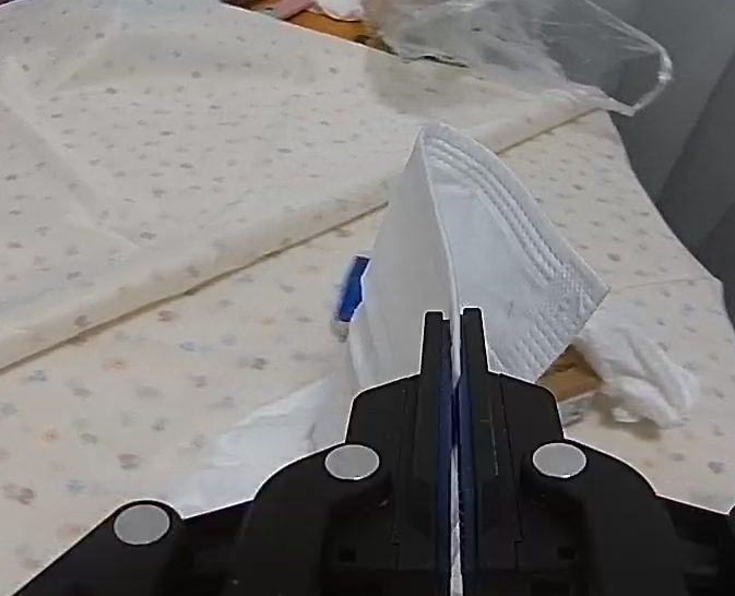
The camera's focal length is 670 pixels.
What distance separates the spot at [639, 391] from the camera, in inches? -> approx. 11.2 inches
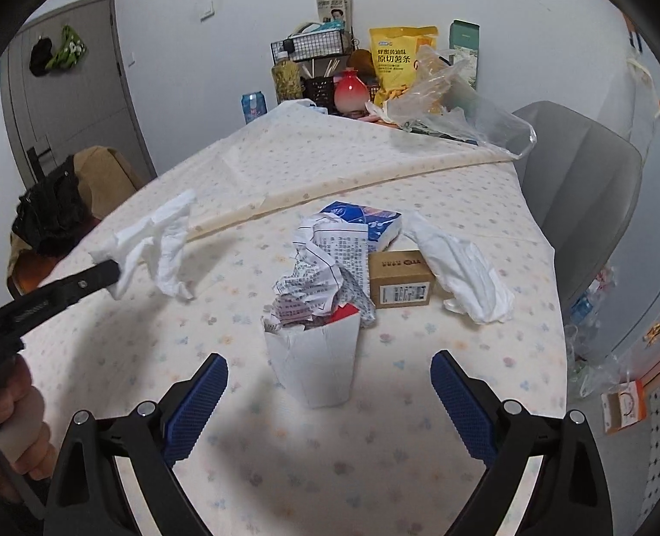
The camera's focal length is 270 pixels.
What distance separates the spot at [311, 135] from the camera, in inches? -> approx. 17.9 inches
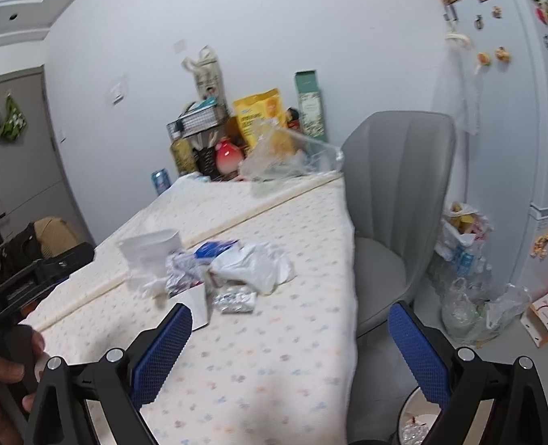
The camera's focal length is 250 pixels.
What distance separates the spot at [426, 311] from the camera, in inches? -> approx. 37.4 inches
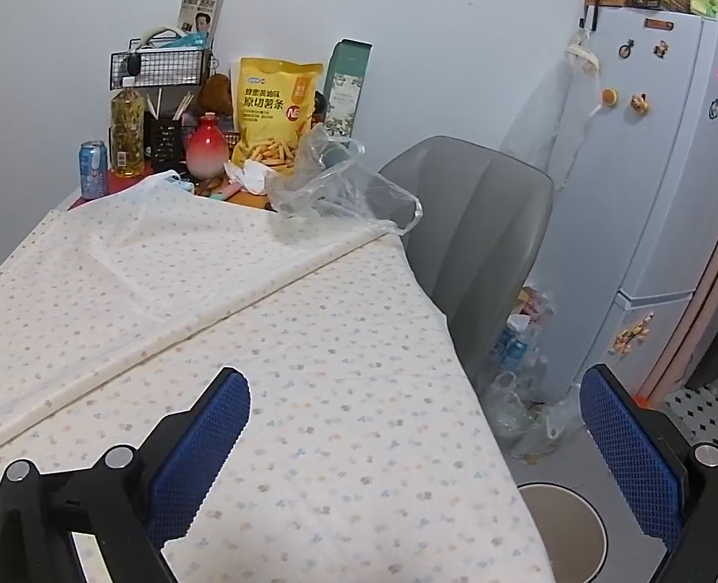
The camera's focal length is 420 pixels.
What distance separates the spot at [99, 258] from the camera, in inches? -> approx. 21.1 inches
